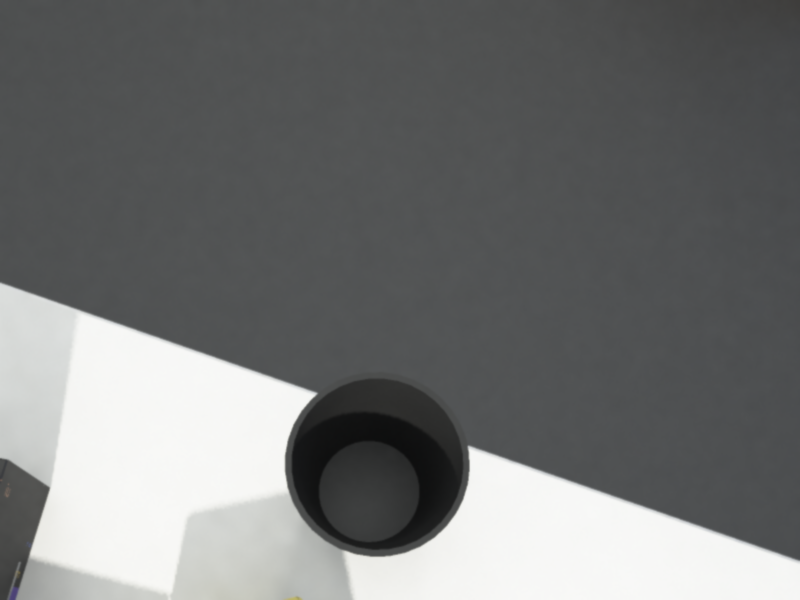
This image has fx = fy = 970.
What's the range from the camera to the cup seen at <377, 464>, in m? Reply in plain English.
Answer: The cup seen at <377, 464> lies at roughly 0.51 m from the camera.
camera distance: the spot at pixel <461, 124> less than the spot at pixel <389, 551>?
Answer: No.
What depth does the camera see the spot at pixel <478, 430> at, in m? Reply in plain English.
Answer: The distance from the camera to the spot at pixel <478, 430> is 1.23 m.
how far away is the spot at pixel <466, 9> from the camera in this shot
(Unit: m) Reply in plain English.
Answer: From where the picture was taken, the spot at pixel <466, 9> is about 1.47 m away.
